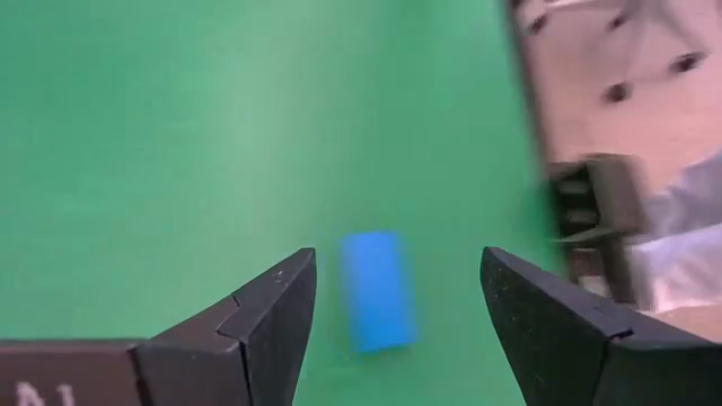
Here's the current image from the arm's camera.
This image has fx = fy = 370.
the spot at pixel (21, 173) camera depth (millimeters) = 201
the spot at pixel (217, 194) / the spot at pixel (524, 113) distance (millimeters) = 209
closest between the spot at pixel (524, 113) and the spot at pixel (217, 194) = spot at pixel (217, 194)
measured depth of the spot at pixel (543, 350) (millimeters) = 75
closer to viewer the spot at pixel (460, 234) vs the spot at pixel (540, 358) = spot at pixel (540, 358)
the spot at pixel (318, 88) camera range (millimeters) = 239
